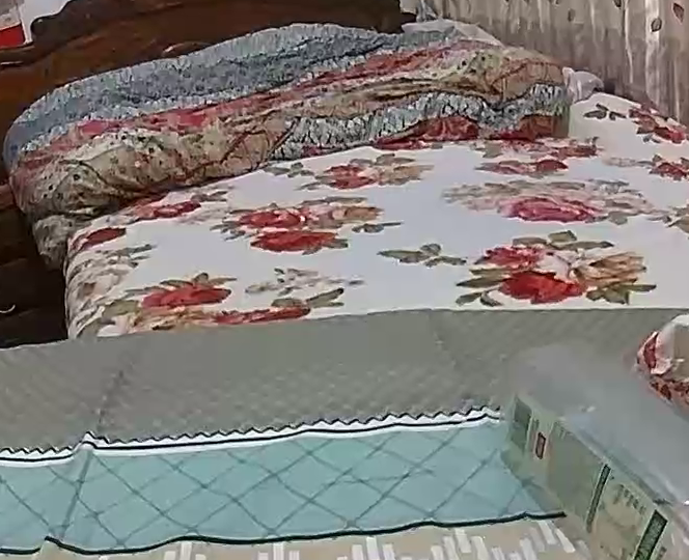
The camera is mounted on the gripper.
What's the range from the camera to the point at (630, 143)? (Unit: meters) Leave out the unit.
1.36

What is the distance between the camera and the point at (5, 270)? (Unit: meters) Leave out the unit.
1.53

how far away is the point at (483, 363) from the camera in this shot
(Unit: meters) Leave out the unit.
0.42

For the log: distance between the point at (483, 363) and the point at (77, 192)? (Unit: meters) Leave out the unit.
1.03

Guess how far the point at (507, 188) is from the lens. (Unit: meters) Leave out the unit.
1.08

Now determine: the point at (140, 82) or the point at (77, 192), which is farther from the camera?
point at (140, 82)

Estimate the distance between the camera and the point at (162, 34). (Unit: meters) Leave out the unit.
1.92

